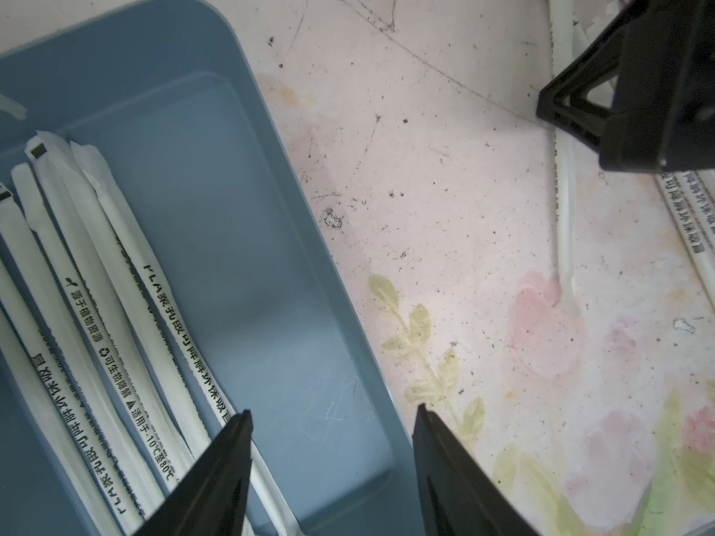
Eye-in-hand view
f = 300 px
Q: Am I right that pixel (x=658, y=203) is closer to the camera than pixel (x=195, y=489), or not? Return a boolean.
A: False
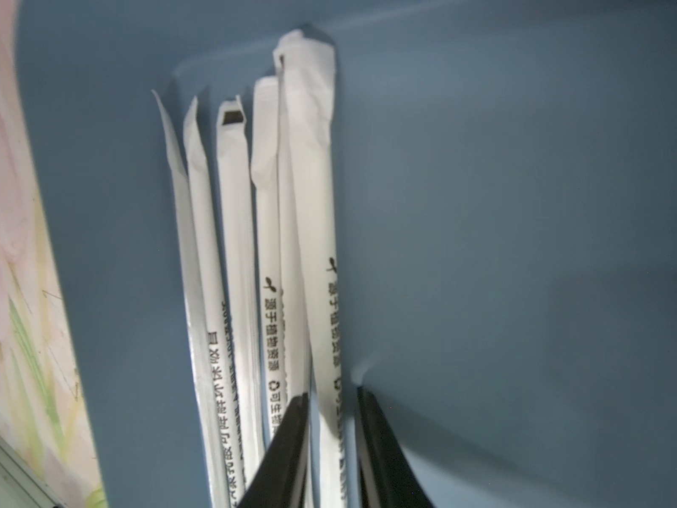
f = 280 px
Q: Am I right that pixel (x=446, y=53) is closer to the camera than pixel (x=93, y=404), or not? Return a boolean.
A: True
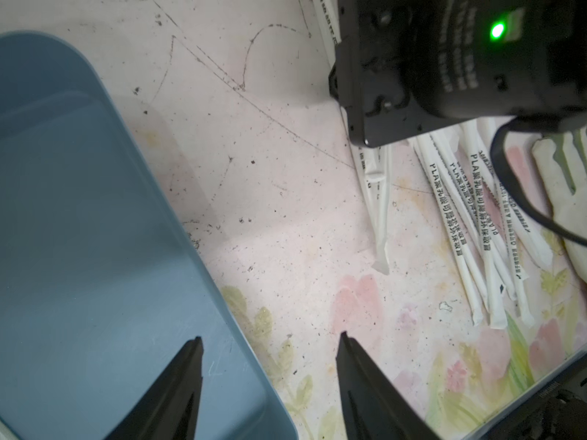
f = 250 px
Q: Am I right that pixel (x=57, y=71) is closer to the camera than pixel (x=278, y=132), or not? Return a boolean.
A: True
